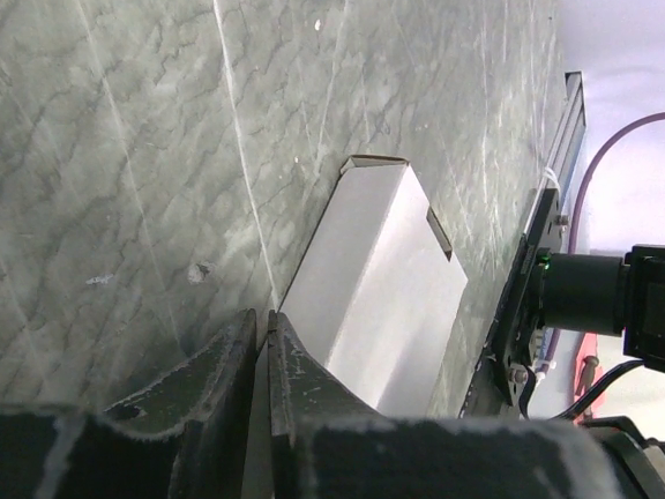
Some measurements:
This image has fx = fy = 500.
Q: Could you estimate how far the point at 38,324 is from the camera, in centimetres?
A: Roughly 9.8 cm.
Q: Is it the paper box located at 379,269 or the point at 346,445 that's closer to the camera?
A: The point at 346,445.
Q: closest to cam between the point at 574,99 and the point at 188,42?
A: The point at 188,42.
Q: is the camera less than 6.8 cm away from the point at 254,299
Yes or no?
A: No.
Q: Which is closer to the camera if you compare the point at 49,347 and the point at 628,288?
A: The point at 49,347.
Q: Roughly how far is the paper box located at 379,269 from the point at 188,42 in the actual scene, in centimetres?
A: Roughly 8.7 cm.
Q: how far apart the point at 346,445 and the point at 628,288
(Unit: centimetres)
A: Roughly 41.4 cm.
